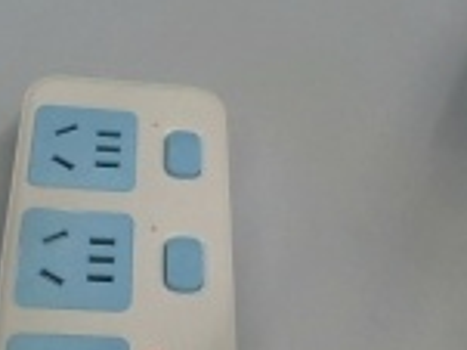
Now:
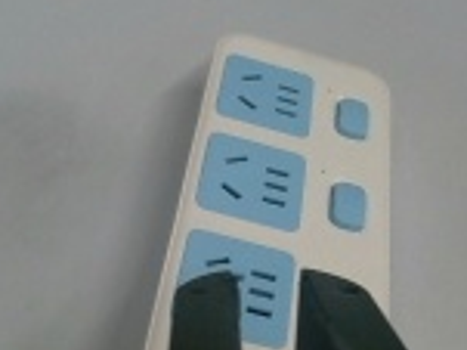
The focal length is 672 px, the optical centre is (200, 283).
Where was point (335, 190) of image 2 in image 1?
[168, 248]
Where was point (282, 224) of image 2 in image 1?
[112, 304]
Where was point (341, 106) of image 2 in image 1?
[169, 142]
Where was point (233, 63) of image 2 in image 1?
[44, 116]
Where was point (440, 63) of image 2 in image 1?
[293, 48]
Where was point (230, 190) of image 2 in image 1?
[50, 276]
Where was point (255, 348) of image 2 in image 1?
out of view
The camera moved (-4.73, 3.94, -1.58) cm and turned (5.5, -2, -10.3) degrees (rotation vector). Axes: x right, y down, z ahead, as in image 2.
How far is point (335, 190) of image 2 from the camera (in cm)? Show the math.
Match in image 1: (168, 248)
Lens distortion: small
With the camera's turn undone = (168, 248) rotated by (-5.5, 2, 10.3) degrees = (192, 309)
Parallax in x = 192 - 335 = -143 px
Pixels from centre = 192 - 200 = -8 px
Depth = (focal length × move right - pixels from centre × move ahead) / parallax = (672 × (-4.73) - (-8) × (-1.58)) / (-143) = (-3178.56 - 12.64) / (-143) = -3191.2 / (-143) = 22.3 cm
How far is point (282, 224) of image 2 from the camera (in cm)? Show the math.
Match in image 1: (112, 304)
Lens distortion: small
With the camera's turn undone = (112, 304) rotated by (-5.5, 2, 10.3) degrees = (127, 354)
Parallax in x = 127 - 282 = -155 px
Pixels from centre = 127 - 200 = -73 px
Depth = (focal length × move right - pixels from centre × move ahead) / parallax = (672 × (-4.73) - (-73) × (-1.58)) / (-155) = (-3178.56 - 115.34) / (-155) = -3293.9 / (-155) = 21.3 cm
